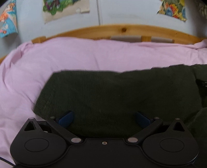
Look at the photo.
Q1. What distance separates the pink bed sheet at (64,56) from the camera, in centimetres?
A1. 24.3 centimetres

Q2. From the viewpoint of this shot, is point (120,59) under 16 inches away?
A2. Yes

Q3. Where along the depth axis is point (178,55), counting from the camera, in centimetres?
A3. 31.7 centimetres

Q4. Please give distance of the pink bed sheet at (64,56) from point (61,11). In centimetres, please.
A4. 35.6 centimetres

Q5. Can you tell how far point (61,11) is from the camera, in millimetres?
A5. 345 millimetres

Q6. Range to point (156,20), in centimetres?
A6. 37.3 centimetres

